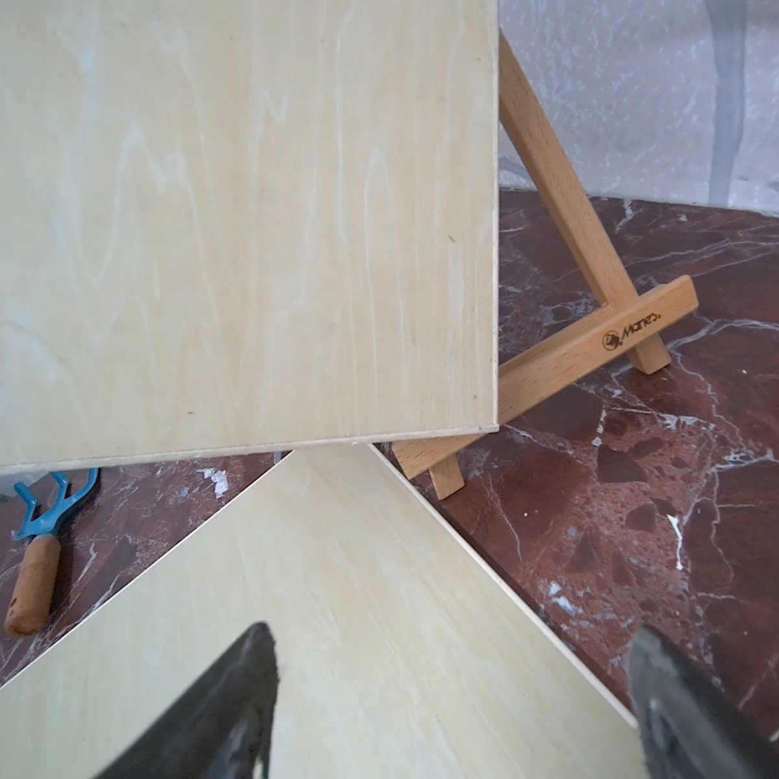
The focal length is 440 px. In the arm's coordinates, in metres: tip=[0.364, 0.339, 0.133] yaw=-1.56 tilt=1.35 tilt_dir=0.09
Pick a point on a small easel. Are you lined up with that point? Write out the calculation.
Small easel: pixel (580, 348)
Spot straight below the gripper: (552, 778)
Offset right in the picture ≈ 0.055 m
Offset up in the picture ≈ 0.164 m
Picture right, in the arm's axes = (cos(yaw), sin(yaw)) = (cos(-1.56), sin(-1.56)) = (0.011, -1.000)
Picture up, in the arm's axes = (-sin(yaw), cos(yaw)) = (1.000, 0.011)
Move = offset right * picture right + offset up * picture up = 0.055 * (0.011, -1.000) + 0.164 * (1.000, 0.011) = (0.165, -0.053) m
New position = tip + move = (0.364, 0.339) + (0.165, -0.053) = (0.529, 0.286) m
Distance to move = sqrt(0.165^2 + (-0.053)^2) = 0.173 m
Lined up (within 0.02 m)? 0.173 >= 0.02, so no
